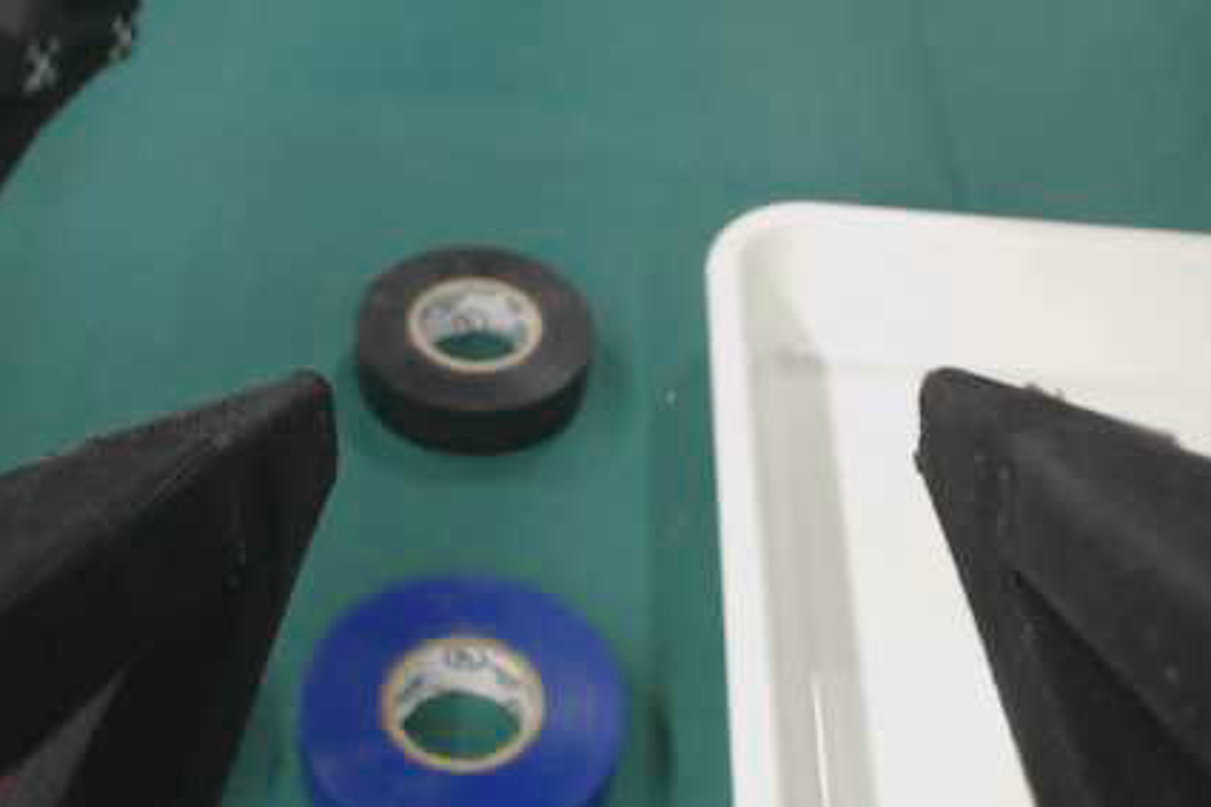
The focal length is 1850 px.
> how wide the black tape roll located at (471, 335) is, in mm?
63 mm.
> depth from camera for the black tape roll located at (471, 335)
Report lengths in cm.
52.7 cm.
